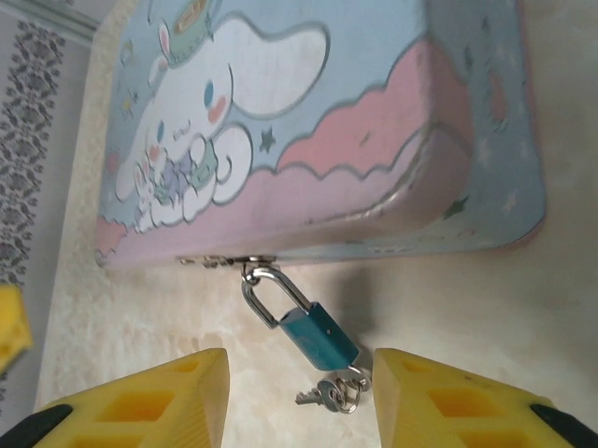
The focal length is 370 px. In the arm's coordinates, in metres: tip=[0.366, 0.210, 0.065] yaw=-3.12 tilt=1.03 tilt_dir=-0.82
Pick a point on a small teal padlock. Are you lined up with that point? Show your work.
Small teal padlock: pixel (318, 338)
Spot straight below the gripper: (415, 352)
Error right in the picture ≈ -0.024 m
Error up in the picture ≈ 0.006 m
Picture right, in the arm's axes = (cos(yaw), sin(yaw)) = (cos(-3.12), sin(-3.12)) = (-1.000, -0.022)
Picture up, in the arm's axes = (-sin(yaw), cos(yaw)) = (0.022, -1.000)
Move = error right × picture right + error up × picture up = -0.024 × (-1.000, -0.022) + 0.006 × (0.022, -1.000) = (0.024, -0.005) m
Goal = tip + move = (0.366, 0.210) + (0.024, -0.005) = (0.390, 0.205) m
Distance to move = √(0.024² + (-0.005)²) = 0.025 m
Lined up (within 0.02 m)? 0.025 ≥ 0.02, so no
